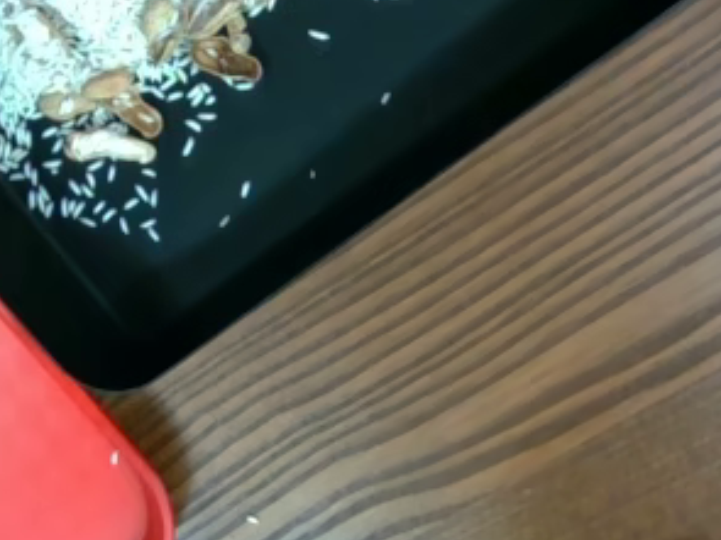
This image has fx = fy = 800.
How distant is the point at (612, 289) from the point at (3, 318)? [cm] Approx. 23.9 cm.
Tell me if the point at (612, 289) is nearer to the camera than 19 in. Yes.
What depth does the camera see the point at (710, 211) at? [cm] Approx. 29.7 cm.
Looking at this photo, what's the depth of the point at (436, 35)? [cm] Approx. 27.9 cm.
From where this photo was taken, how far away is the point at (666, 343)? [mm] Approx. 311 mm.
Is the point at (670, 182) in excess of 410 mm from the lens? No.
